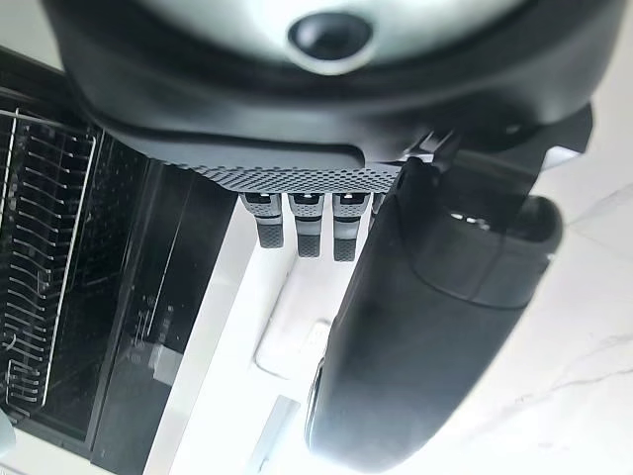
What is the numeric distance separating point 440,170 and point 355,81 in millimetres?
22

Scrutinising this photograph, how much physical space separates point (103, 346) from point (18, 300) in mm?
138

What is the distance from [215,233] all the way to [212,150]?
34.8 cm

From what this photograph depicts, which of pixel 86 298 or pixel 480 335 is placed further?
pixel 86 298

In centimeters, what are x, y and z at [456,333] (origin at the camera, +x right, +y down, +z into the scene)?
(2.7, 1.8, 6.4)

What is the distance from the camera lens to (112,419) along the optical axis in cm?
45.8

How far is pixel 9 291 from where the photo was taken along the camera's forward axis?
418 mm

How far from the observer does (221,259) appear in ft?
1.199

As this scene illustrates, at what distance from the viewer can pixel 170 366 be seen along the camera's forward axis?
42.6cm

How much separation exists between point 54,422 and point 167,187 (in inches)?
17.06

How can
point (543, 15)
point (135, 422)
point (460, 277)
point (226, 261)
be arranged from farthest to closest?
point (135, 422)
point (226, 261)
point (460, 277)
point (543, 15)

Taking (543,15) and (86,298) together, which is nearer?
(543,15)

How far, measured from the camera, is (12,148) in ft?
1.206

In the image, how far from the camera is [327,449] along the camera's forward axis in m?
0.088

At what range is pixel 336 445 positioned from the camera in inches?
3.38

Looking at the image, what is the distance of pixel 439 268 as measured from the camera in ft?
0.194

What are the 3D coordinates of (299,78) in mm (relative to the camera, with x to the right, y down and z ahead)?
(-5, -27, 48)

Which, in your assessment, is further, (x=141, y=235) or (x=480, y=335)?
(x=141, y=235)

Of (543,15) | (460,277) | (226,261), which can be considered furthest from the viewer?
(226,261)

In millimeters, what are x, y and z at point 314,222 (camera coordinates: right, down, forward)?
(-11, -16, 179)

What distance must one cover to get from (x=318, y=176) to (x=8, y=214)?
1.718 ft

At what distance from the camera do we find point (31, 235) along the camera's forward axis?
403mm

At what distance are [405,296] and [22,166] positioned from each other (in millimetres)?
532
